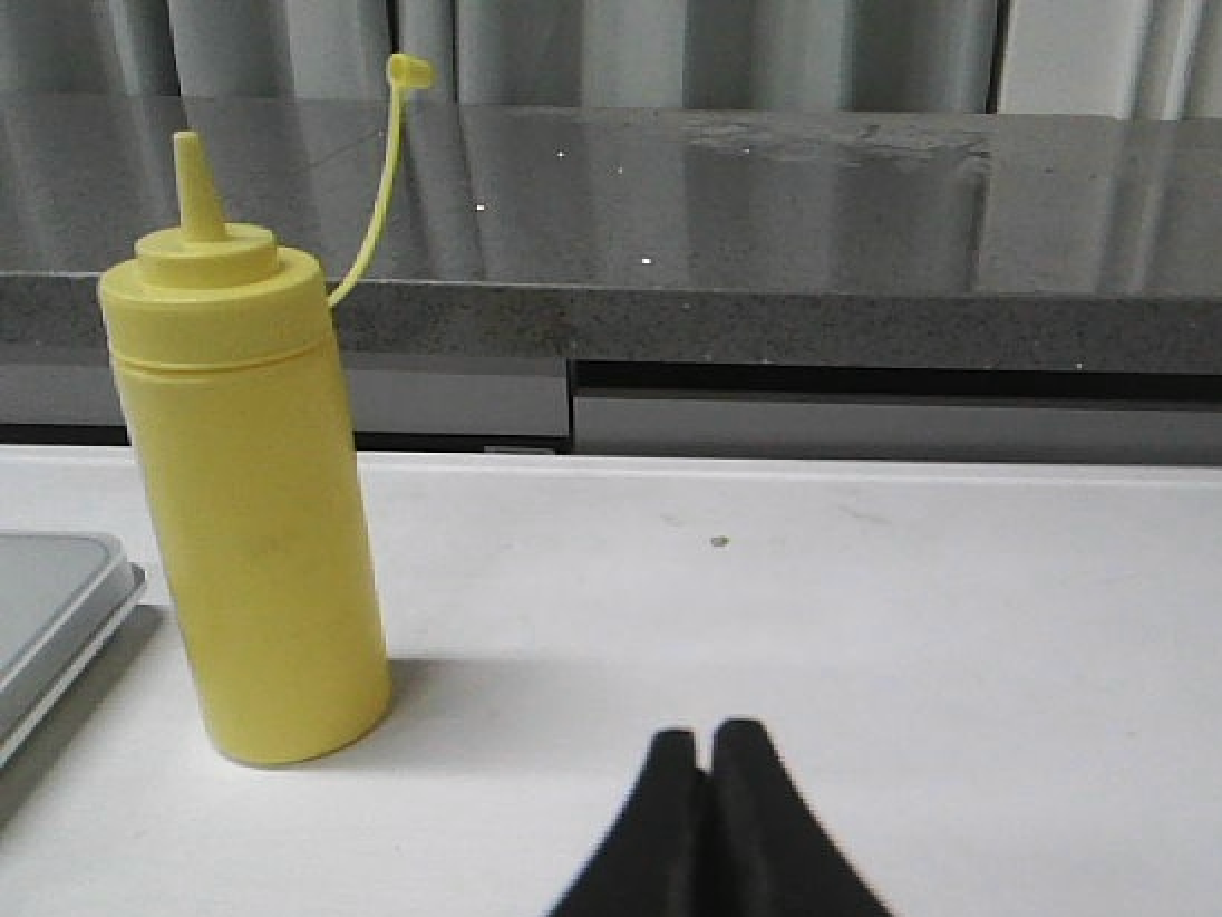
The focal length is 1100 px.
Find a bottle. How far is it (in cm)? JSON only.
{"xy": [230, 380], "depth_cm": 31.2}
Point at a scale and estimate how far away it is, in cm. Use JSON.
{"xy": [68, 585], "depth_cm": 40.6}
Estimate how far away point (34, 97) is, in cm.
107.2
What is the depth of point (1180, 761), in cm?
38.4
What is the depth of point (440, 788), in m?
0.367
